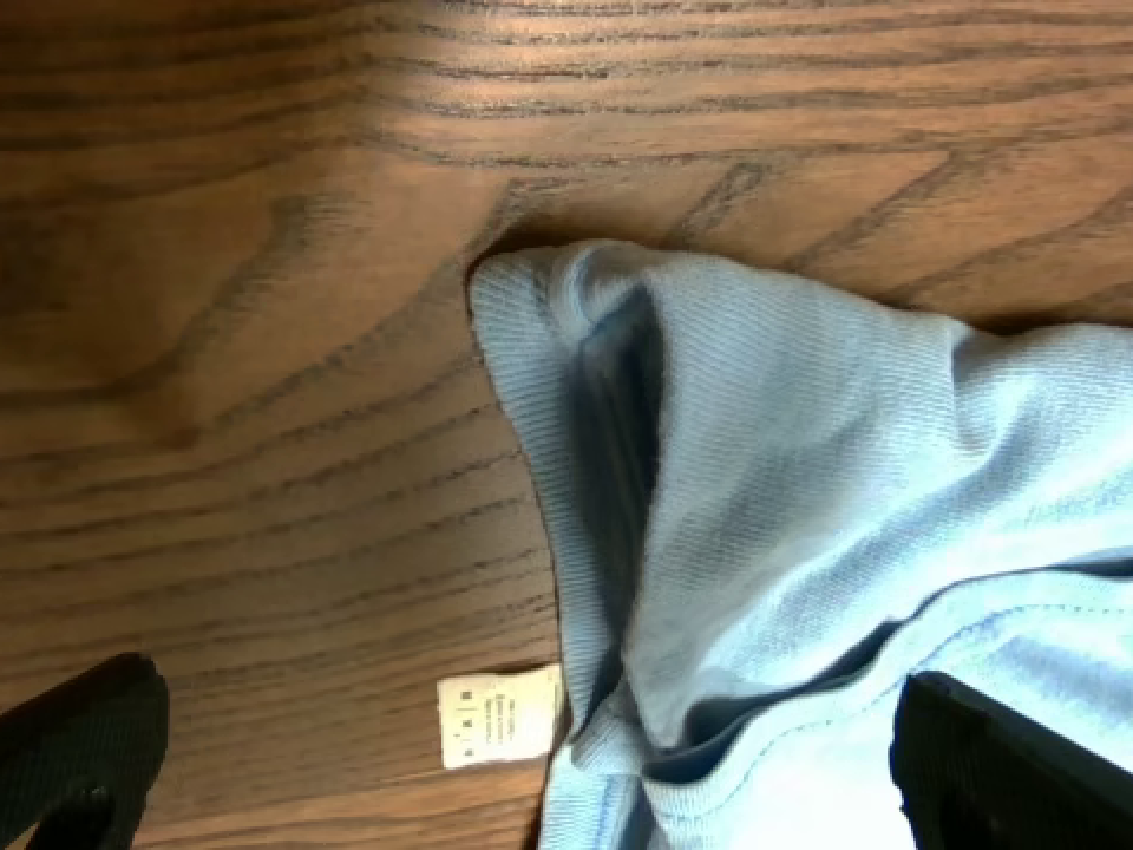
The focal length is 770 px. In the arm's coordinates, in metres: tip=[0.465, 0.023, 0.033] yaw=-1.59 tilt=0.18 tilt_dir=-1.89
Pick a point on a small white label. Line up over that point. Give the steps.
Small white label: pixel (496, 709)
Going straight down, the gripper lands at: (489, 511)
Gap right in the image ≈ 0.000 m
Gap up in the image ≈ -0.049 m
Image right, in the arm's axes = (cos(yaw), sin(yaw)) = (cos(-1.59), sin(-1.59)) = (-0.019, -1.000)
Image up, in the arm's axes = (-sin(yaw), cos(yaw)) = (1.000, -0.019)
Move = gap right · image right + gap up · image up = 0.000 · (-0.019, -1.000) + (-0.049) · (1.000, -0.019) = (-0.049, 0.001) m
Goal = tip + move = (0.465, 0.023) + (-0.049, 0.001) = (0.416, 0.024) m
Distance to move = √((-0.049)² + 0.001²) = 0.049 m
Lined up before the move (within 0.02 m)? 0.049 ≥ 0.02, so no
